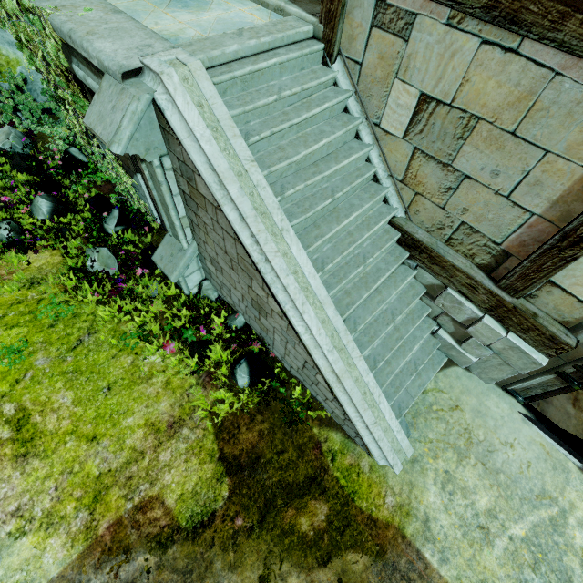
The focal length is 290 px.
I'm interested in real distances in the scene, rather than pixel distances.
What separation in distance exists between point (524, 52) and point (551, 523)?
6.25 metres

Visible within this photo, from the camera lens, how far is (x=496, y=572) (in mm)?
4059

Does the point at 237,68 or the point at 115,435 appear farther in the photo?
the point at 115,435

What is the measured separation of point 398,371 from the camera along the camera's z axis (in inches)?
196

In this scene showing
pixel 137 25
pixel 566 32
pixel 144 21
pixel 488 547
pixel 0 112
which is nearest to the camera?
pixel 566 32

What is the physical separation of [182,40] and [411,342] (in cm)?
540

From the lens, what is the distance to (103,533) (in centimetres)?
395

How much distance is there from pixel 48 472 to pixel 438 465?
5.92 m

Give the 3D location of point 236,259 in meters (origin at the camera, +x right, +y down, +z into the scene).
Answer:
(-0.74, -0.44, 3.94)

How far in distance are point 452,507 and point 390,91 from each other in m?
6.05

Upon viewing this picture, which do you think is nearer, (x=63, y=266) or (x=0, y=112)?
(x=63, y=266)

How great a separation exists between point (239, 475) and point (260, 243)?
3522mm

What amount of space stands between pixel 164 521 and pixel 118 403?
6.17 ft

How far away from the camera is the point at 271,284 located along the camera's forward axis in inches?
144

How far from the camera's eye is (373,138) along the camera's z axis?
4.41 m

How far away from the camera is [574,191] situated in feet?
10.2

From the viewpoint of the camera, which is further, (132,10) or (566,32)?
(132,10)

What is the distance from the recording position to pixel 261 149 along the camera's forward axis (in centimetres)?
375

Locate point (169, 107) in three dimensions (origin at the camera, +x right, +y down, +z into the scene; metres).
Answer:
(-1.27, -1.92, 3.04)

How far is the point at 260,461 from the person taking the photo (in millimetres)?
4531

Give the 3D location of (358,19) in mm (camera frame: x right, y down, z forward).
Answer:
(838, -3405, 3650)

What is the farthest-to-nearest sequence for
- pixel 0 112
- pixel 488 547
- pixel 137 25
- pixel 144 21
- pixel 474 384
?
pixel 0 112
pixel 474 384
pixel 488 547
pixel 144 21
pixel 137 25

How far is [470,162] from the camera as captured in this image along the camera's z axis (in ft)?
12.0
